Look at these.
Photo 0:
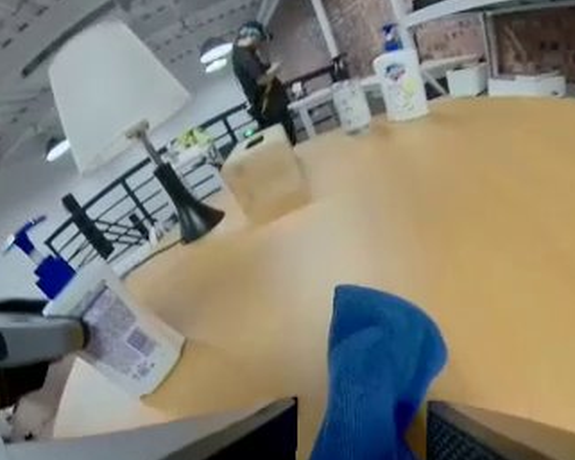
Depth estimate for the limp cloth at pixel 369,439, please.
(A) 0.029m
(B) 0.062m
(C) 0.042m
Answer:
B
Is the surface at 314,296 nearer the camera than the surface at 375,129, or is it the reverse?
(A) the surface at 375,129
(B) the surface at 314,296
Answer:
B
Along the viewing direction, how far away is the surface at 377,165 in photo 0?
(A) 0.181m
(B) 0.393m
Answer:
B
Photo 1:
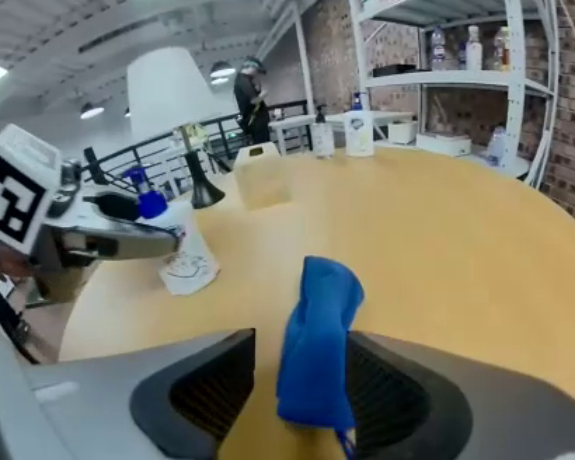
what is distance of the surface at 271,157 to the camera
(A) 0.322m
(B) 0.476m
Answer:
B
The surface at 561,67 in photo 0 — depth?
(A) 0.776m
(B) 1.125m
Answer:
A
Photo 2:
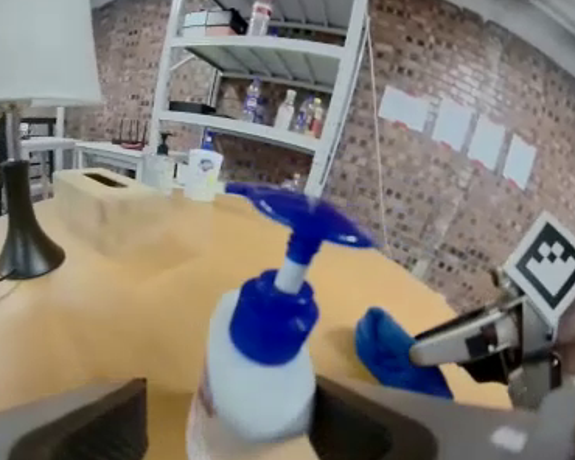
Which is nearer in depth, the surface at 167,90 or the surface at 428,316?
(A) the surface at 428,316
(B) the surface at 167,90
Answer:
A
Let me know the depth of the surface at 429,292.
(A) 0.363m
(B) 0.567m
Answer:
B
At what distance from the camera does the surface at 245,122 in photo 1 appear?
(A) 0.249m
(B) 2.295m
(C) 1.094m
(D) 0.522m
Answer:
B
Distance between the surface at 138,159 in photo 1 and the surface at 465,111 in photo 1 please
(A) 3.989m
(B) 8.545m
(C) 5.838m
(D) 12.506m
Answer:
A
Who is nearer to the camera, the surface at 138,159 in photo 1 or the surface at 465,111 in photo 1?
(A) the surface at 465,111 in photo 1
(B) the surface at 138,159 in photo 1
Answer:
A
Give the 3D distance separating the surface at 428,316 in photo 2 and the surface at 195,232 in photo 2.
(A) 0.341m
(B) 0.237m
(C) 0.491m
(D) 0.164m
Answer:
C
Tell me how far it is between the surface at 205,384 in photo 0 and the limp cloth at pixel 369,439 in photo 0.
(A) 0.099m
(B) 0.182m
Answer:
B
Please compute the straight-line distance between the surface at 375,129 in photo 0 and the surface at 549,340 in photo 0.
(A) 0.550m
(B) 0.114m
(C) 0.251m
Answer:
A
